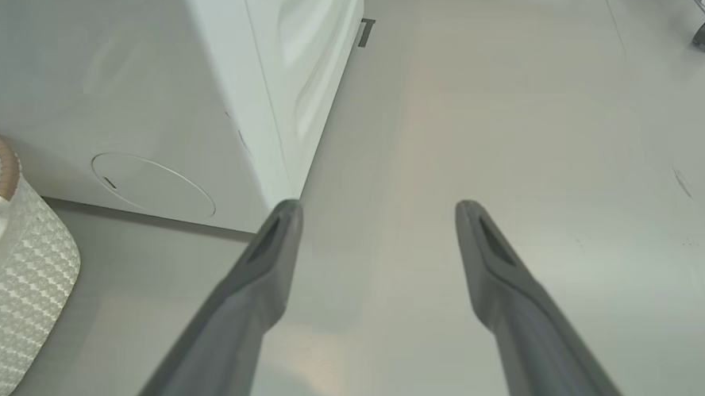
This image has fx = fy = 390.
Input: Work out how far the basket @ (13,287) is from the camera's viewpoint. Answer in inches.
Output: Somewhere near 12.1 in.
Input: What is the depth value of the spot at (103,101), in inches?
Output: 10.2 in.
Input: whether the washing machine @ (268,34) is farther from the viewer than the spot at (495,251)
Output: Yes
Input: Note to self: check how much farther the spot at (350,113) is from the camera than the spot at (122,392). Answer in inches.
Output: Something like 7.7 in.
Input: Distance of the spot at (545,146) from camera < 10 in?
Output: No
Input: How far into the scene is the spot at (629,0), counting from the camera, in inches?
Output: Somewhere near 28.6 in.
